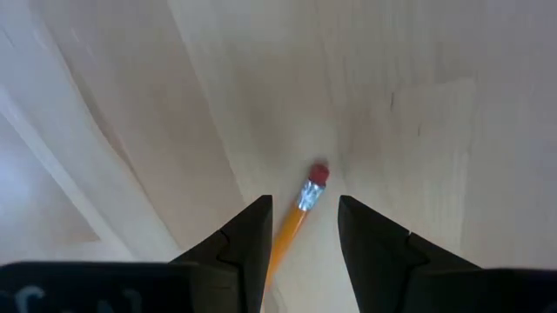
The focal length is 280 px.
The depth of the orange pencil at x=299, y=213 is 12.7cm.
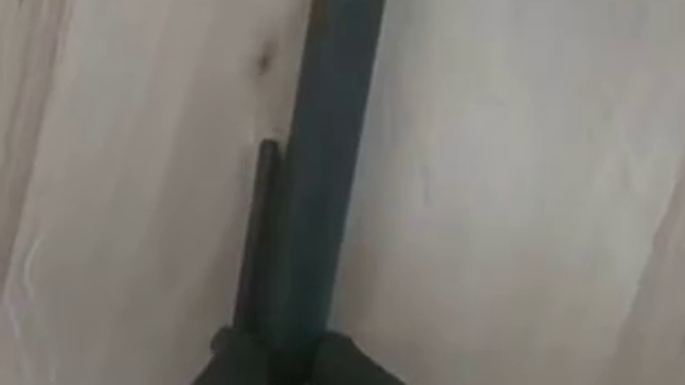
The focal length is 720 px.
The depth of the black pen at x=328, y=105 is 10.4cm.
